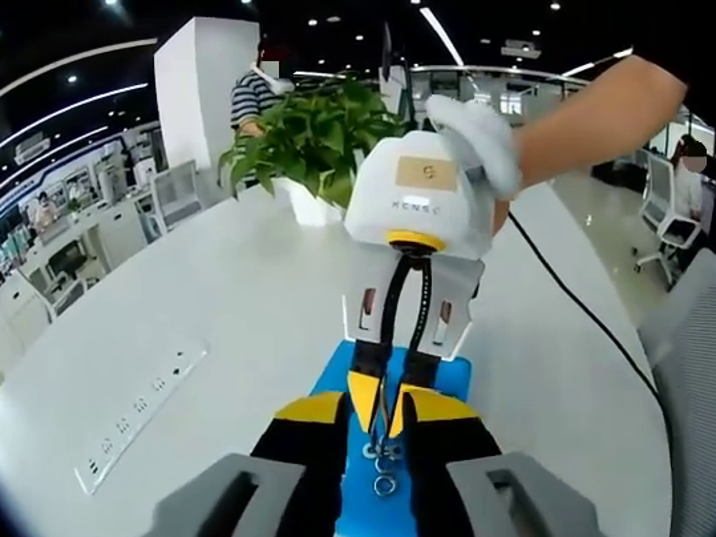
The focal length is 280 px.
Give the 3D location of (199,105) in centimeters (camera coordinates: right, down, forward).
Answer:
(-163.8, -163.9, 217.7)

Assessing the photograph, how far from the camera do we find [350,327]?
176mm

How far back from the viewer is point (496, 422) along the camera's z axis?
8.22 inches

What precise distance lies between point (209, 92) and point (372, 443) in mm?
3231

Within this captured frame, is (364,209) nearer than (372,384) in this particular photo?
Yes

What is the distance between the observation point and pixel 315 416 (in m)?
0.083

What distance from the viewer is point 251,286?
45.8cm

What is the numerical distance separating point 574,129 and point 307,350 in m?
0.352

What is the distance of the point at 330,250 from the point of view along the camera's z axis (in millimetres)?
533

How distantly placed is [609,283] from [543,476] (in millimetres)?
470

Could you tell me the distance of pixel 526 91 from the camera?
408.1cm

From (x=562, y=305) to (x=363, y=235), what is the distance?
1.129 feet

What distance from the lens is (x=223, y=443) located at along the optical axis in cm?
21.7

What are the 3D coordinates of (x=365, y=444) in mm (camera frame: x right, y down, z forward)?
(5, 153, 210)

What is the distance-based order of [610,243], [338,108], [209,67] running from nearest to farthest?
1. [338,108]
2. [610,243]
3. [209,67]

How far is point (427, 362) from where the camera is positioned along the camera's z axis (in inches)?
6.35

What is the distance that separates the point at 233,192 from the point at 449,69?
236.48 inches

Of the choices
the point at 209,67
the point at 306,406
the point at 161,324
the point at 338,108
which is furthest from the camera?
the point at 209,67

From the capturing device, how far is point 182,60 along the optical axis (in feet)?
6.391

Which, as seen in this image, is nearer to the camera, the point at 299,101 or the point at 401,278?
the point at 401,278

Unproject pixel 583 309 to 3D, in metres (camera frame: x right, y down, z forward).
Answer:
(0.318, 0.059, 0.300)

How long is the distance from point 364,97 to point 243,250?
0.419m
